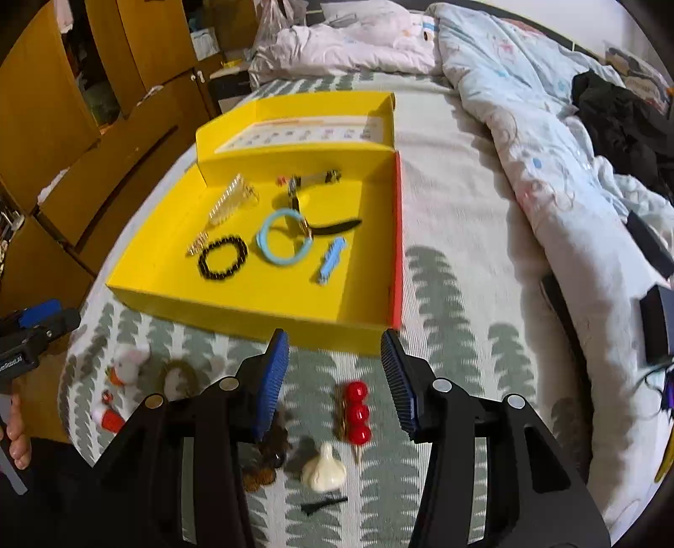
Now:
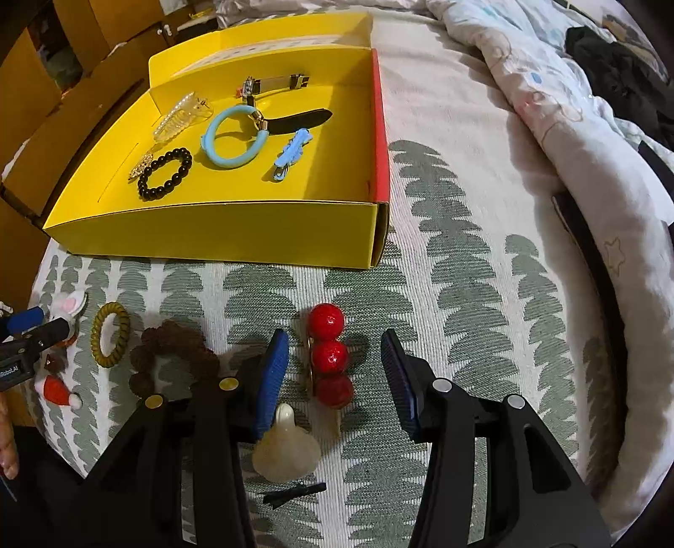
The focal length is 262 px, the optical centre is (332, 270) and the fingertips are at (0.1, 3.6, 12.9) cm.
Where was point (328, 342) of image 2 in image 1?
[357, 404]
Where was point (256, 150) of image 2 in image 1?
[304, 254]
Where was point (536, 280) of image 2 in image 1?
[512, 357]
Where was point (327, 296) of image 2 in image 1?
[357, 373]
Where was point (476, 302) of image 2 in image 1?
[460, 378]
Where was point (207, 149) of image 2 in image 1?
[262, 246]
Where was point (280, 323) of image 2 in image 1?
[324, 390]
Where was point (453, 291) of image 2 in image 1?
[443, 370]
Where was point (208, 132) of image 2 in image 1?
[262, 232]
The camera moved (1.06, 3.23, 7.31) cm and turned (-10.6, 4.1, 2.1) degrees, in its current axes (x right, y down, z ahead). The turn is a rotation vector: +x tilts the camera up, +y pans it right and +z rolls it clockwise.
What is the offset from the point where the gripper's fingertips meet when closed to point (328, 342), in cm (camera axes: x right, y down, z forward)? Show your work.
Same point in image 1: (357, 404)
Lens distortion: too large to triangulate
Depth by eye ≈ 12.8 cm
Right of the camera = (x - centre x) * depth / focal length = (328 - 332) * 12.8 / 262 = -0.2 cm
Down from the camera = (y - centre y) * depth / focal length = (342 - 270) * 12.8 / 262 = 3.5 cm
Offset = (right, down, depth) - fingertips = (-0.2, 3.5, 12.8) - (0.1, 3.6, 12.9) = (-0.3, -0.1, -0.1) cm
Would the fingertips close on that exact spot? yes
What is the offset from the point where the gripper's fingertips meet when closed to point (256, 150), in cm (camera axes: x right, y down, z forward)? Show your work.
Same point in image 1: (304, 254)
Lens distortion: too large to triangulate
Depth by eye ≈ 18.7 cm
Right of the camera ≈ -6.1 cm
Down from the camera ≈ -9.6 cm
Offset = (right, down, depth) - fingertips = (-6.1, -9.6, 18.7) - (0.1, 3.6, 12.9) = (-6.2, -13.2, 5.8) cm
Would the fingertips close on that exact spot? no
